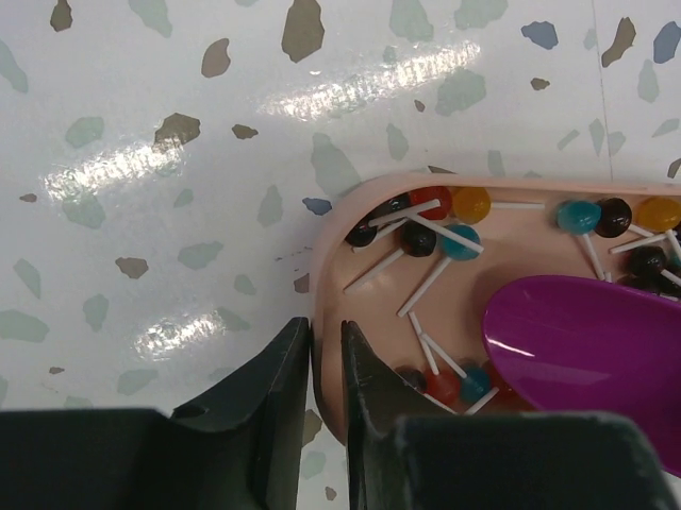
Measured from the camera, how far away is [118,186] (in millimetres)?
147

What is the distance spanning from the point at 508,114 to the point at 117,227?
15.6 cm

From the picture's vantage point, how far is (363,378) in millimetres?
89

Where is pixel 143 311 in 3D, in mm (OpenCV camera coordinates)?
(-79, 21, 160)

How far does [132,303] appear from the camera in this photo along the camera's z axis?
6.23 inches

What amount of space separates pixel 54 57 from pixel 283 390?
131 millimetres

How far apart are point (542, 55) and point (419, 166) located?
0.211ft

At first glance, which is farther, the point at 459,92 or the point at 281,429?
the point at 459,92

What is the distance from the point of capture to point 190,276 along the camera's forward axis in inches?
6.27

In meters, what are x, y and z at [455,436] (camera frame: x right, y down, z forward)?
(0.008, 0.014, 0.032)

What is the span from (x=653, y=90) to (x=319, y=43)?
5.57 inches

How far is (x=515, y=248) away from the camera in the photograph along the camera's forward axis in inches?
6.70

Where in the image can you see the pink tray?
(325, 255)

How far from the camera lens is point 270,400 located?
82mm

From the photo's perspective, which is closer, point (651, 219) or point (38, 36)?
point (38, 36)

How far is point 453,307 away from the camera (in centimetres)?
17.4

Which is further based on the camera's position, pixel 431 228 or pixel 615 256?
pixel 615 256

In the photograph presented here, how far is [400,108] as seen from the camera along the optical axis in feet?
0.515
